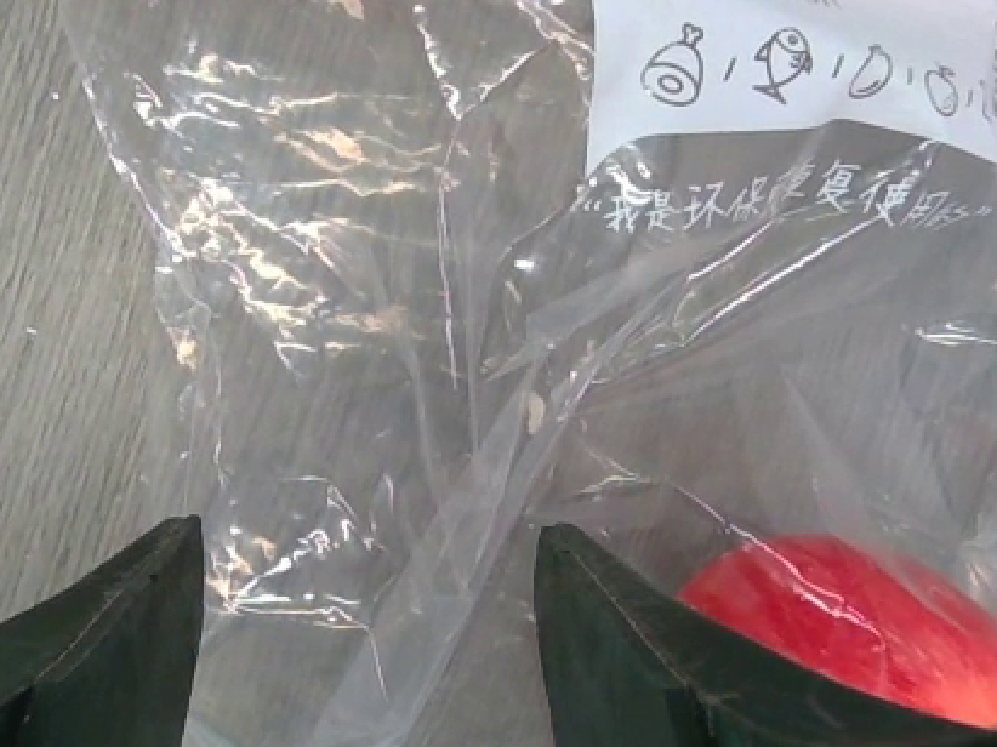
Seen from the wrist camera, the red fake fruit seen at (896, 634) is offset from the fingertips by ten centimetres right.
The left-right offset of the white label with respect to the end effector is six centimetres right.
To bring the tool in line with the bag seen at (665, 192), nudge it right.
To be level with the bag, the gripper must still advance eleven centimetres.
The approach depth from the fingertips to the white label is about seven centimetres.
